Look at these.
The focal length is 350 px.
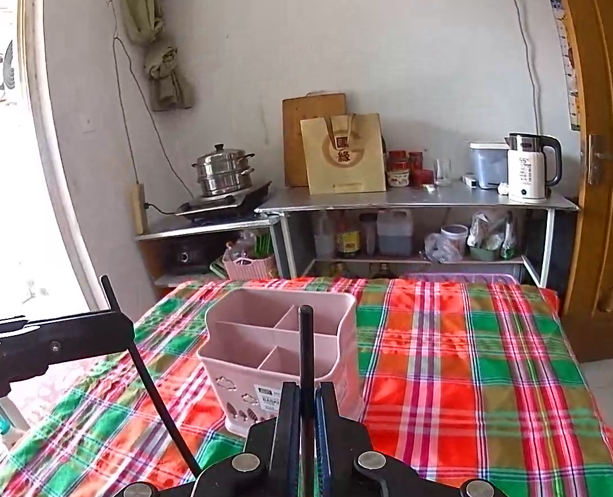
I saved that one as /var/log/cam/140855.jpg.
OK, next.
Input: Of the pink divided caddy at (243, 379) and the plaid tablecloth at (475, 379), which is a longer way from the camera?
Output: Looks like the plaid tablecloth.
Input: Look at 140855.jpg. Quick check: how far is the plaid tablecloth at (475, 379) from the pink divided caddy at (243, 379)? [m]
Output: It comes to 0.278 m.
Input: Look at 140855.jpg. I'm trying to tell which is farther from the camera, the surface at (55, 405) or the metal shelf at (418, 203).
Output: The metal shelf at (418, 203) is more distant.
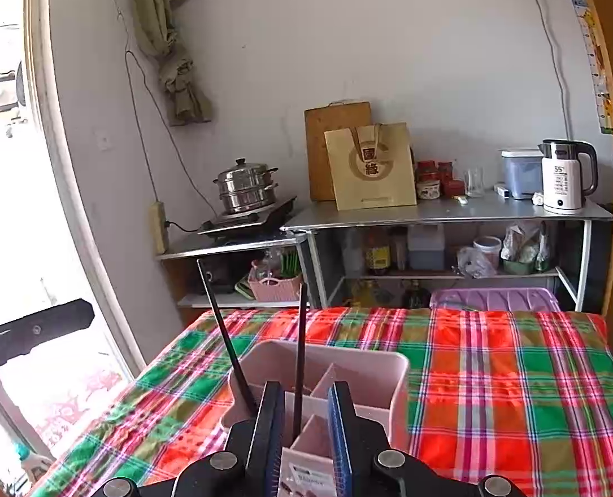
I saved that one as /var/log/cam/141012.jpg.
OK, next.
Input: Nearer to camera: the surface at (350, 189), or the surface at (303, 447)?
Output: The surface at (303, 447) is in front.
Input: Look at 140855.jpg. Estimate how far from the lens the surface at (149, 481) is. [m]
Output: 0.284 m from the camera.
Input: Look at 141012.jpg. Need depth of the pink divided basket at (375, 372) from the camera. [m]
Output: Looks like 0.279 m.
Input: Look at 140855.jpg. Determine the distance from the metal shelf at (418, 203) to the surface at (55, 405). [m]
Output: About 1.136 m, straight-line.
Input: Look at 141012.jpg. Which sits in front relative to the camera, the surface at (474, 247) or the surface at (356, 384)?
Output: the surface at (356, 384)
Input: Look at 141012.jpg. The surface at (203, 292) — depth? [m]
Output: 1.604 m or so.
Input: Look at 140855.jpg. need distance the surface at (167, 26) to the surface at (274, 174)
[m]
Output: 1.100 m
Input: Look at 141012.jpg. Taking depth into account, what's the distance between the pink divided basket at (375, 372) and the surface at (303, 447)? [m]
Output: Around 0.089 m, point to point.
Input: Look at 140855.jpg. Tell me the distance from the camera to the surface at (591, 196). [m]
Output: Close to 0.929 m.
